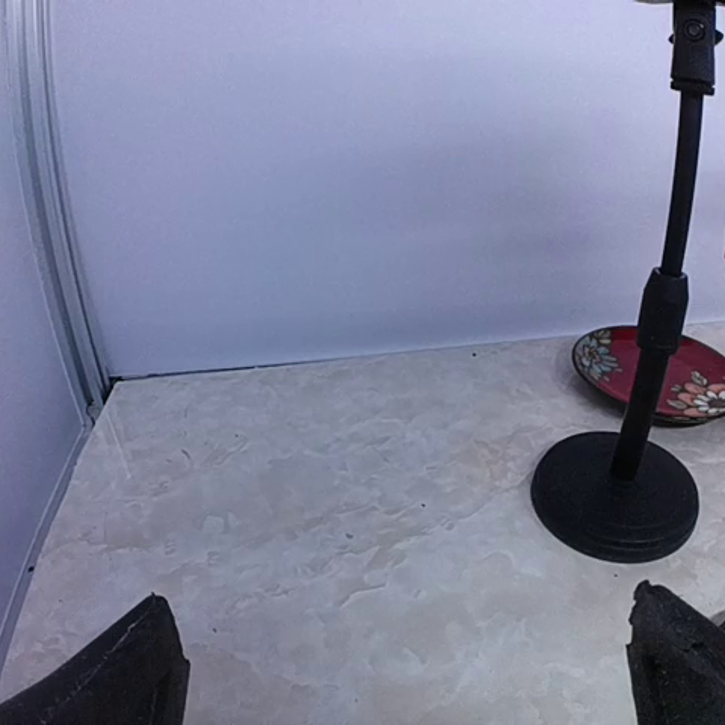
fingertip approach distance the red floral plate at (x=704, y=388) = 0.296 m
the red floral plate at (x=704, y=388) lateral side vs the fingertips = right
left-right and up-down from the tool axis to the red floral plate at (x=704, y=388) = right: 0.265 m, then down: 0.113 m
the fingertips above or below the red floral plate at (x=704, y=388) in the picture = below
